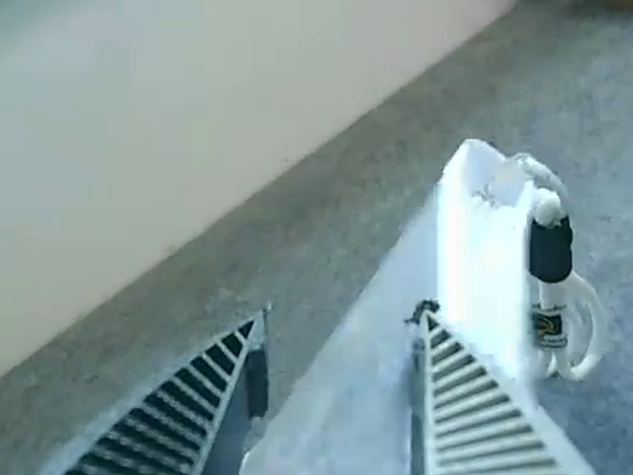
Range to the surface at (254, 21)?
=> 18.1 in
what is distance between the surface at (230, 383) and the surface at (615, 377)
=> 7.9 in
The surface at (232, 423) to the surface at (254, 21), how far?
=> 15.8 in
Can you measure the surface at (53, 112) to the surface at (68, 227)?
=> 4.0 in
